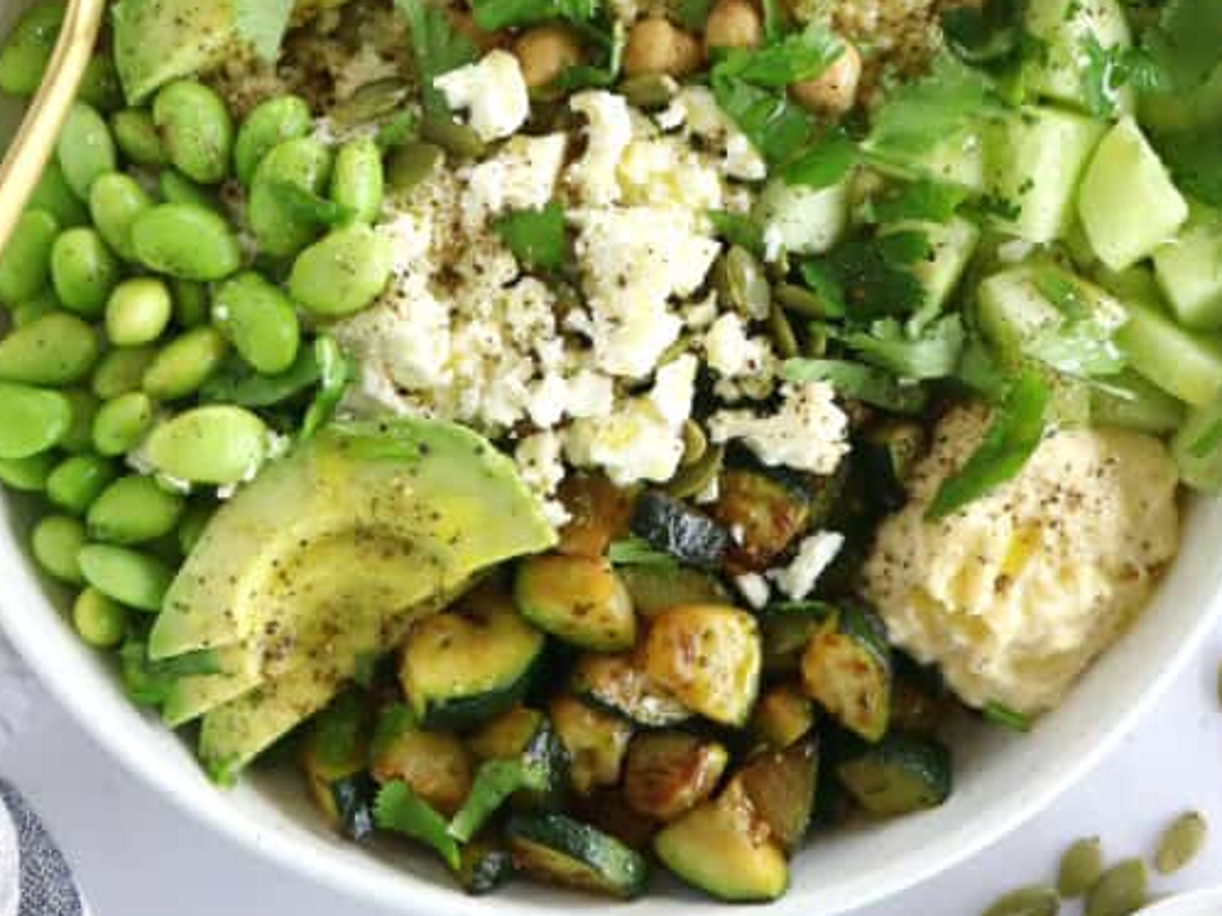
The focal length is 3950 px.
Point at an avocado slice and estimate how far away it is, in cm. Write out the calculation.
Location: (334, 569)
Edges: (157, 660), (495, 451)
Size in the image = √((495 - 157)² + (660 - 451)²) = 397 px
Physical size ≈ 5.9 cm
Distance from the camera = focal length · physical size / size in the image = 3950 · 5.9 / 397 = 58.7 cm
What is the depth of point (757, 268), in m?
0.599
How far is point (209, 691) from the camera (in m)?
0.592
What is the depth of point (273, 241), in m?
0.591
